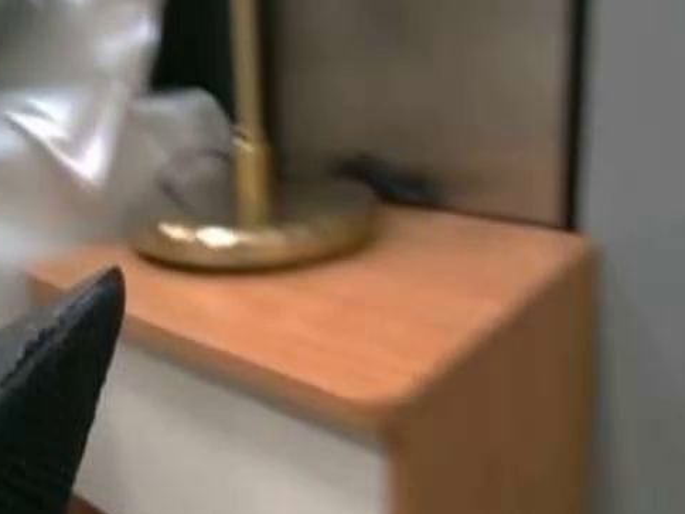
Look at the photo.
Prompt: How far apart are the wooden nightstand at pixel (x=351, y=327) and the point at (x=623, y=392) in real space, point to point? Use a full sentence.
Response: The segment joining the wooden nightstand at pixel (x=351, y=327) and the point at (x=623, y=392) has a length of 29.0 centimetres.

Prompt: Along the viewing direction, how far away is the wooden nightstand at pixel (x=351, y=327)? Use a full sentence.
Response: The wooden nightstand at pixel (x=351, y=327) is at a depth of 47.9 centimetres.

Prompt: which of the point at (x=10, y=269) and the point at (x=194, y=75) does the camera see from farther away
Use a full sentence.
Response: When the point at (x=10, y=269) and the point at (x=194, y=75) are compared by camera distance, the farther is the point at (x=194, y=75).

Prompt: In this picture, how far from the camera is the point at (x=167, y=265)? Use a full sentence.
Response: The range from the camera to the point at (x=167, y=265) is 60.5 centimetres.

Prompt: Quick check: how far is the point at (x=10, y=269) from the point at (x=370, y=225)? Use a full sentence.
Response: The actual distance between the point at (x=10, y=269) and the point at (x=370, y=225) is close to 31.2 centimetres.

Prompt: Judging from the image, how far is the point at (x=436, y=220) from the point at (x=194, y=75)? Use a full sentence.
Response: Taking depth into account, the point at (x=436, y=220) and the point at (x=194, y=75) are 31.0 centimetres apart.

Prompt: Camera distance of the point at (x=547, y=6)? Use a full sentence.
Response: The distance from the camera to the point at (x=547, y=6) is 59.2 centimetres.

